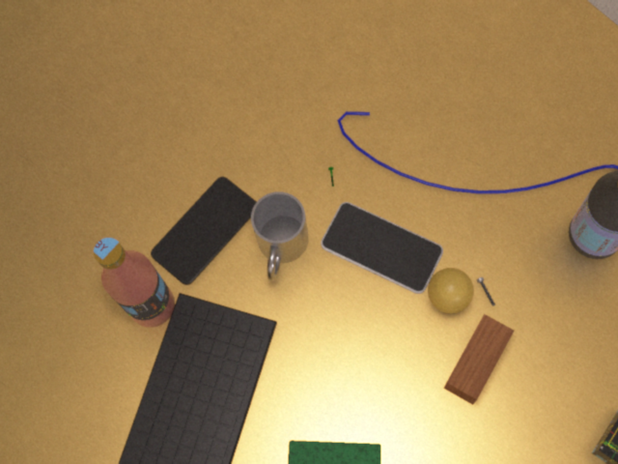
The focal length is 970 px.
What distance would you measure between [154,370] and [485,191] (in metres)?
0.480

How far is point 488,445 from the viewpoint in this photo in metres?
1.170

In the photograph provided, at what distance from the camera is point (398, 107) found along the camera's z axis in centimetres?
131.4

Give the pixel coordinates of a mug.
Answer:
(279, 225)

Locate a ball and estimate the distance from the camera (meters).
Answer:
[450,290], 1.175 meters

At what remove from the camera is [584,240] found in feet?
3.930

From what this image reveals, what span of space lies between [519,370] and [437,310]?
0.123 meters

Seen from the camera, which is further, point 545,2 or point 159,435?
point 545,2

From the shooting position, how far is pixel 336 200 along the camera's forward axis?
127.7 centimetres

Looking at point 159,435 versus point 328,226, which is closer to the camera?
point 159,435

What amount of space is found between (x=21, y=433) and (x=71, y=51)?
0.527m

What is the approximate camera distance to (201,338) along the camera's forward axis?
1210mm

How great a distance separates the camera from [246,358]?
120.0 centimetres

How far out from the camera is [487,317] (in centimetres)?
117.5

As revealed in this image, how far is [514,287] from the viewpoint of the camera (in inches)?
48.39

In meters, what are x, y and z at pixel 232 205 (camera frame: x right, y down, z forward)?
(-0.100, -0.035, 1.273)

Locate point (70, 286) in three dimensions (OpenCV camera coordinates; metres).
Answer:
(-0.308, 0.070, 1.257)

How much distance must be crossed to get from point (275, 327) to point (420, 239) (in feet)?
0.710

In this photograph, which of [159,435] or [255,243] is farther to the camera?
[255,243]

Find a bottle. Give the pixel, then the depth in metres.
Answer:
(610, 213), 1.106 metres
